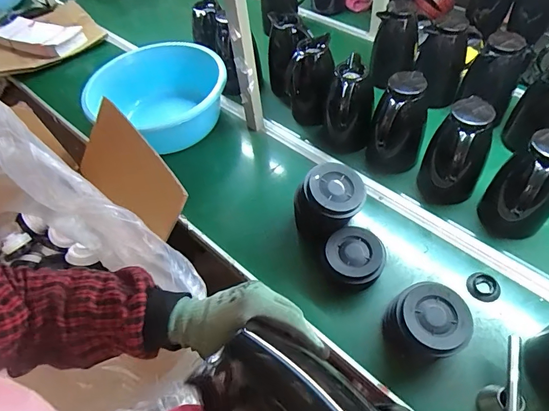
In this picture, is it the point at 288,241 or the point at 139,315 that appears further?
the point at 288,241

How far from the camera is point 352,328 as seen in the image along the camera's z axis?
0.80 metres

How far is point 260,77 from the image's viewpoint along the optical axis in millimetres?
1134

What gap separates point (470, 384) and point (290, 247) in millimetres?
479

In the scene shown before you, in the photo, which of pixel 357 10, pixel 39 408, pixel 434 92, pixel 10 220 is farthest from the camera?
pixel 357 10

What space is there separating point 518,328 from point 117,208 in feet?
2.58

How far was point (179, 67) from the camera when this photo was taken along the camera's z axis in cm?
102.8

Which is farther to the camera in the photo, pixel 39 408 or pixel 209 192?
pixel 209 192

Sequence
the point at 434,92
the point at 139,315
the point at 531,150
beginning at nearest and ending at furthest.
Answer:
the point at 139,315 → the point at 531,150 → the point at 434,92

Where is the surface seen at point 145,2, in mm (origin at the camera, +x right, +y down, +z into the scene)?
(-387, -610, 1166)

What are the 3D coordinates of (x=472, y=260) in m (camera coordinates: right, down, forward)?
(0.428, 0.120, 0.802)

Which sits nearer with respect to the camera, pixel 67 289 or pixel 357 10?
pixel 67 289

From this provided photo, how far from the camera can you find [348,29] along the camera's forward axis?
126.5cm

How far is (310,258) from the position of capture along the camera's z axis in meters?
0.91

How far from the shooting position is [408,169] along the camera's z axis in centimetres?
99.4

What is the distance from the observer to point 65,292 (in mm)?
390

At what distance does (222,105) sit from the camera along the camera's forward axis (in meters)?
1.13

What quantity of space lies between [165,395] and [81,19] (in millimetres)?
1016

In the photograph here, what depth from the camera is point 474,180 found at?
2.831 feet

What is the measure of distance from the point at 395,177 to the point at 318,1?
75.2cm

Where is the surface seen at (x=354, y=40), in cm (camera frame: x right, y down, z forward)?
(26.2, -53.8, 124.1)

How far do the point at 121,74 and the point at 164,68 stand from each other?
11.2 cm

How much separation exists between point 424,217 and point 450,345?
0.34 m
